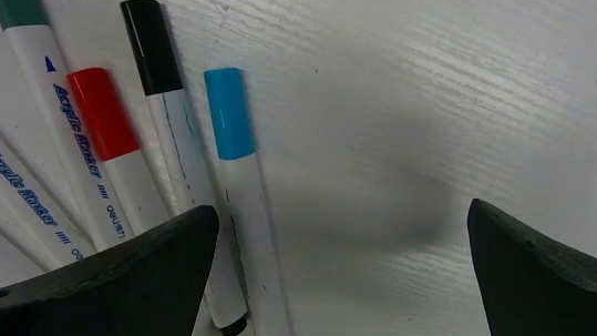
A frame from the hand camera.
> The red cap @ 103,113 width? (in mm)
Looks like 13 millimeters.
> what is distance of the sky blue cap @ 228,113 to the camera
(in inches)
I'd estimate 5.9 inches.
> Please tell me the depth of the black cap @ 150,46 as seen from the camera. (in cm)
Roughly 14.3 centimeters.
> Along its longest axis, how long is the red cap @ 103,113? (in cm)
About 3.0 centimeters.
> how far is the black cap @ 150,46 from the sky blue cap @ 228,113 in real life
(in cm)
Somewhere around 3.3 centimeters.
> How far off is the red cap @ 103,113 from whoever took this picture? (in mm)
The red cap @ 103,113 sits about 146 millimeters away.
